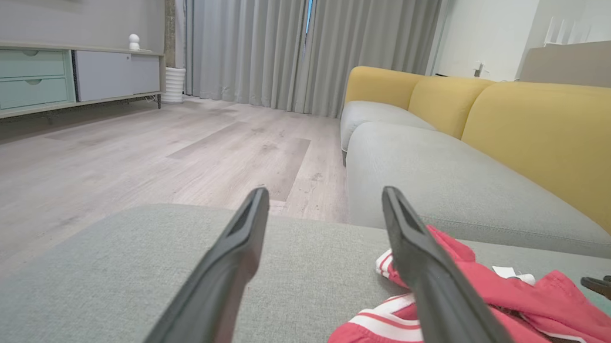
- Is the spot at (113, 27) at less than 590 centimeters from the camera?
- Yes
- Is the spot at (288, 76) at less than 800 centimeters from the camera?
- Yes
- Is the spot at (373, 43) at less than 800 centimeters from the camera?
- Yes
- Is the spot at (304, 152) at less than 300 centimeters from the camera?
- Yes
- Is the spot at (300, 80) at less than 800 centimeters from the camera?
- Yes
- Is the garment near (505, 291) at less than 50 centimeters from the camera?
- Yes
